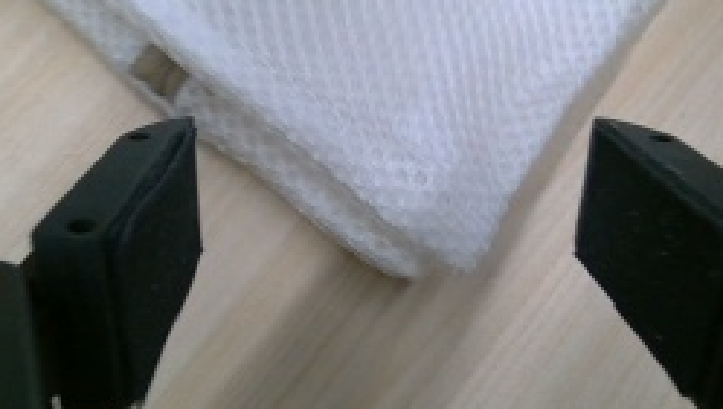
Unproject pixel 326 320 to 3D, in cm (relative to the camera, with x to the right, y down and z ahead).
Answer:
(-0.9, 2.8, 15.6)

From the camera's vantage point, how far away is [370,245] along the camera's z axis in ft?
0.510

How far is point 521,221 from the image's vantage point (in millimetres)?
166

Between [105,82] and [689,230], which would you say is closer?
[689,230]

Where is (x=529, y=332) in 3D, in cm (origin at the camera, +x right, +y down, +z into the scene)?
(4.2, 3.1, 16.0)

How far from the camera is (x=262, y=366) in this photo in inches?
6.00

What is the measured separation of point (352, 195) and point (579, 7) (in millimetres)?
83

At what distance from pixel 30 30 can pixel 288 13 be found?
69mm

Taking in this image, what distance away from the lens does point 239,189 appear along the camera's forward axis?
161 millimetres

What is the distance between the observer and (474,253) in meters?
0.157

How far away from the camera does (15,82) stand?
0.161 m

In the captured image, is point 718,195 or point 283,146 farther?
point 283,146

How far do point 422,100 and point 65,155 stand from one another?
0.304 feet

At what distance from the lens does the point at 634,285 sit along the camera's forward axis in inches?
3.61

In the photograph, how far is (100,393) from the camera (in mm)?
76

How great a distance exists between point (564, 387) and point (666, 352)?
77 mm
